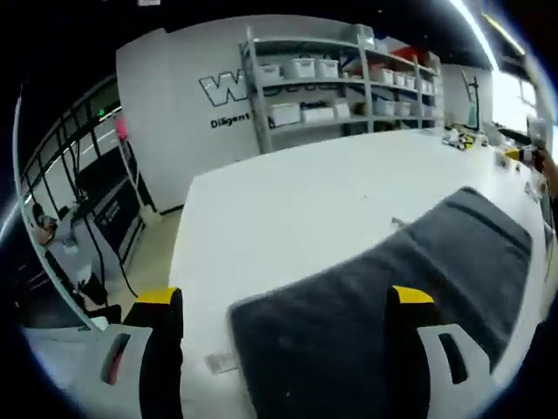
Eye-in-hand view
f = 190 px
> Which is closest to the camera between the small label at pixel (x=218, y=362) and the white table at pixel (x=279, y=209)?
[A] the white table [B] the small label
B
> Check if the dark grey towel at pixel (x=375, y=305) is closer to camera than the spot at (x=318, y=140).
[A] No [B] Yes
B
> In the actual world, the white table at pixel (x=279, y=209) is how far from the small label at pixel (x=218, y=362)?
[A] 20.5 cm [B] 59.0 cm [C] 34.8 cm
C
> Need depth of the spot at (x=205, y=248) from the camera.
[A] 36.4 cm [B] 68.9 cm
A
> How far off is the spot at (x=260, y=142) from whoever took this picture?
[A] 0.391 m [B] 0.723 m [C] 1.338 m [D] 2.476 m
D
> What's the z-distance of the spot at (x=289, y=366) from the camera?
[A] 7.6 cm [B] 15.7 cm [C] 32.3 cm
B
